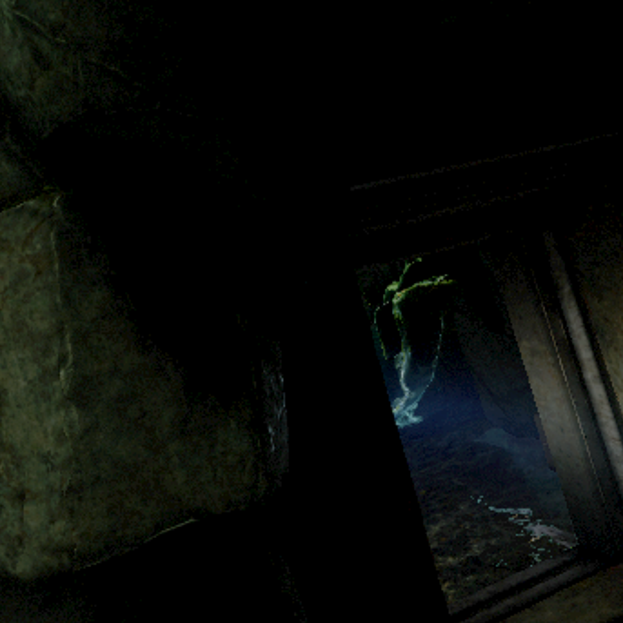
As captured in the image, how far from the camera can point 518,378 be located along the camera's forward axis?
30.7 feet

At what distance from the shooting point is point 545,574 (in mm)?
5879

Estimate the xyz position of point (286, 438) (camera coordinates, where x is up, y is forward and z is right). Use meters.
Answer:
(-0.68, 3.36, -0.14)

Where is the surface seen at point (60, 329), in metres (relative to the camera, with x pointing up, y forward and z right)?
(-0.06, 2.41, -1.01)

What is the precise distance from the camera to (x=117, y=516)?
245 centimetres

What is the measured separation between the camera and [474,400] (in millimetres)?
13535

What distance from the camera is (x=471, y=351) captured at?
1061 cm

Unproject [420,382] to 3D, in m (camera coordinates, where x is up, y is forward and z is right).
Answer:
(-1.92, 17.11, 3.17)

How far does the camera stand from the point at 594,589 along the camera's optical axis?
5.32 m

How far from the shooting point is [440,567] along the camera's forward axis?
6.66 metres

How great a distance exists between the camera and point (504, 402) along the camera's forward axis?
1000cm

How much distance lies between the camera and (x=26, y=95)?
2488 mm

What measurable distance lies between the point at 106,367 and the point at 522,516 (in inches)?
246

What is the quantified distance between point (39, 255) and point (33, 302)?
0.64 feet

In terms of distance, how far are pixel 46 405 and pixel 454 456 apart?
882 cm
